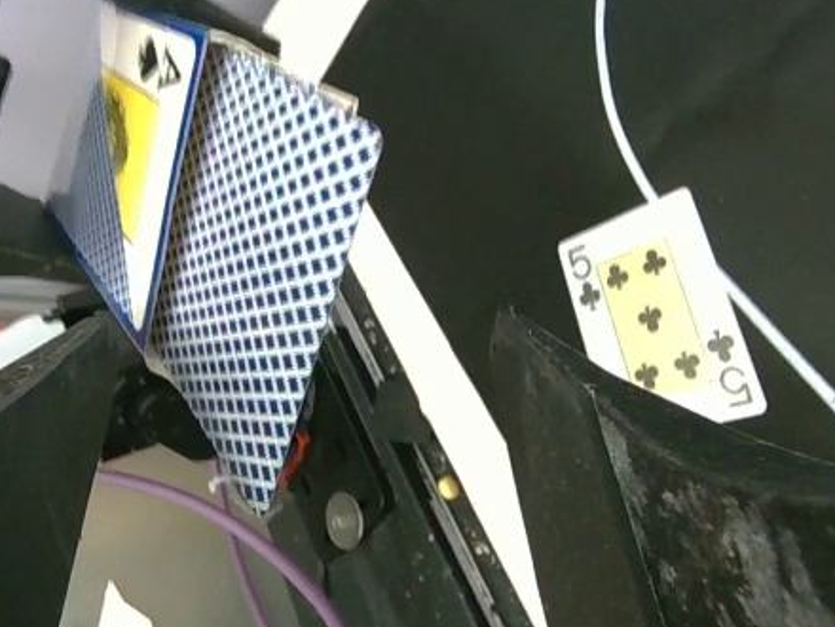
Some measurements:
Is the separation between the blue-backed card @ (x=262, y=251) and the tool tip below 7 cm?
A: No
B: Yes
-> B
